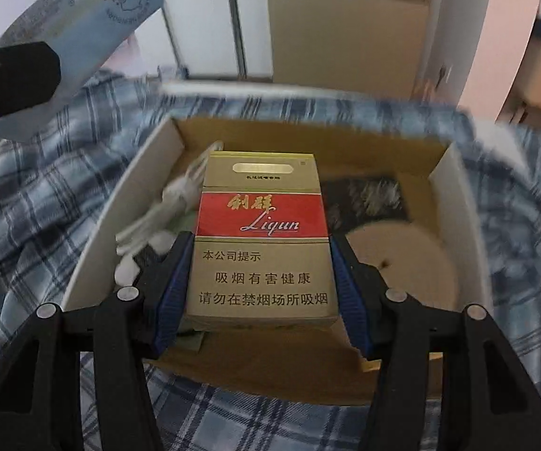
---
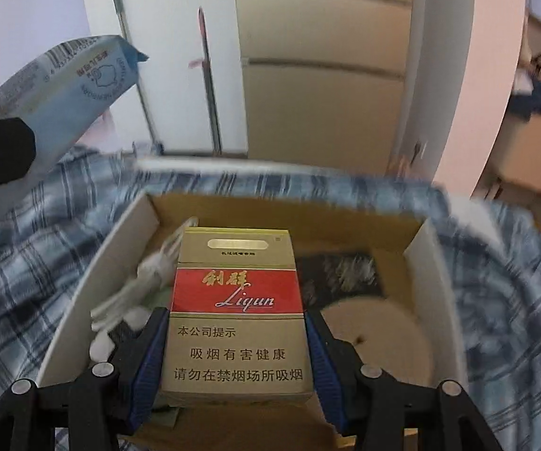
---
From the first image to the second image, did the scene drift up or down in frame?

Down.

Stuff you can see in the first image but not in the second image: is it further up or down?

Down.

